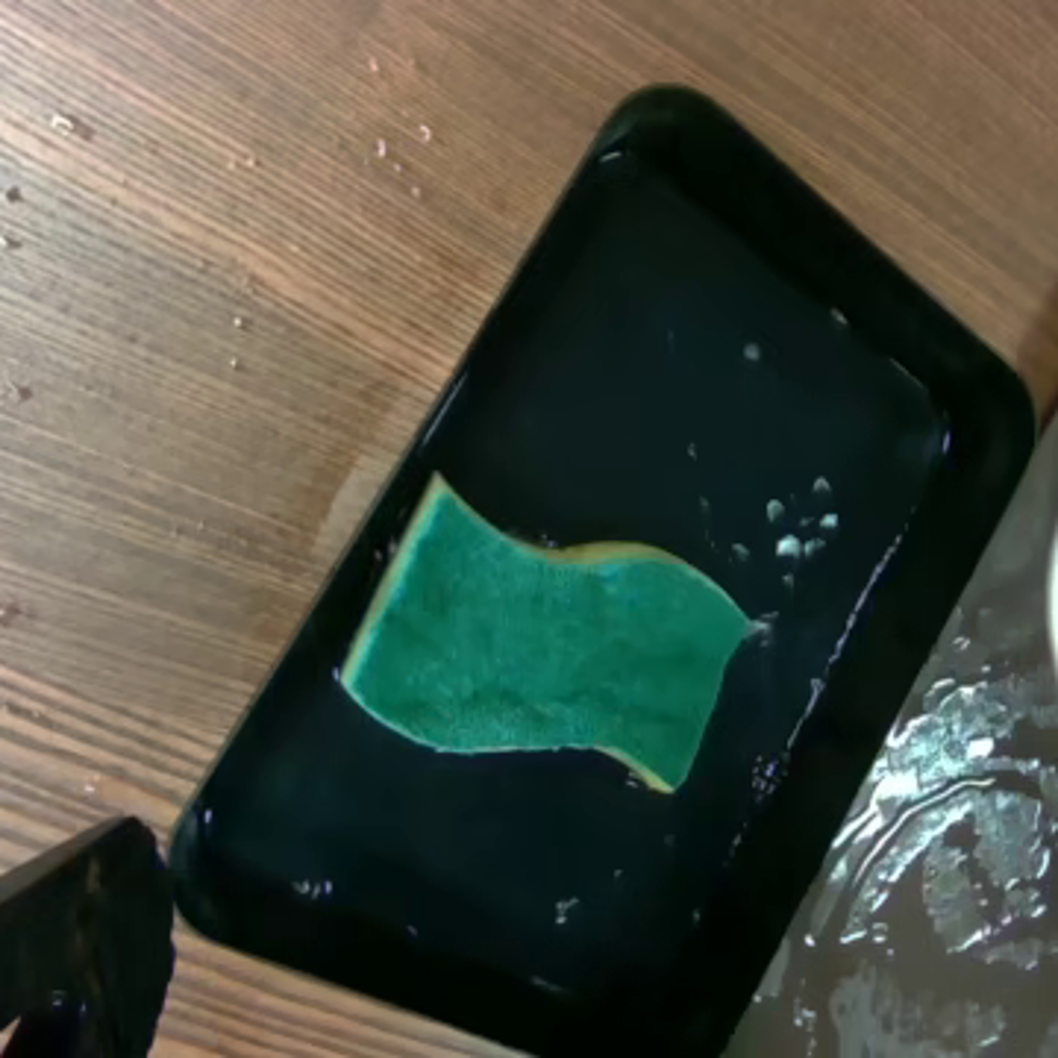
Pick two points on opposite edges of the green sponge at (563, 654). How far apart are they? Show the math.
Real size ~ 12.2 cm
Edge pixels: (378, 593), (713, 705)
Size in pixels = sqrt((713 - 378)**2 + (705 - 593)**2) = 353 px
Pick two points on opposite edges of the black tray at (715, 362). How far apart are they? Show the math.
Real size ~ 19.2 cm
Edge pixels: (395, 480), (866, 768)
Size in pixels = sqrt((866 - 395)**2 + (768 - 480)**2) = 552 px
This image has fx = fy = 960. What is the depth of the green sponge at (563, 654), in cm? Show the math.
Distance = focal length * real size / size in pixels = 960 * 12.2 / 353 = 33.2 cm
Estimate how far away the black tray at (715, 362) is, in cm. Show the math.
Distance = focal length * real size / size in pixels = 960 * 19.2 / 552 = 33.4 cm
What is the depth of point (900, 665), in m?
0.346
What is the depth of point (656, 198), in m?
0.316
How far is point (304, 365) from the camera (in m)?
0.279
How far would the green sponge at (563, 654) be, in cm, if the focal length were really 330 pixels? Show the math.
Distance = focal length * real size / size in pixels = 330 * 12.2 / 353 = 11.4 cm
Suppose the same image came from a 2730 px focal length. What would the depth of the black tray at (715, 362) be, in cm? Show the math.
Distance = focal length * real size / size in pixels = 2730 * 19.2 / 552 = 95.0 cm
